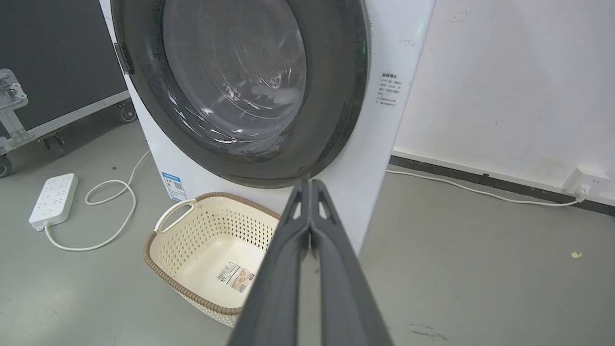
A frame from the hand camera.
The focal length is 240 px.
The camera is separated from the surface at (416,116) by 35.2in.
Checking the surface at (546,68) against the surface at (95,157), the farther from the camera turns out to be the surface at (95,157).
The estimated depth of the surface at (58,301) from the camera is 21.1in.
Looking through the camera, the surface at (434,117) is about 34.4in away.
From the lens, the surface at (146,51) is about 18.1in away.
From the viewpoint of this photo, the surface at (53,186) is 32.0in away.
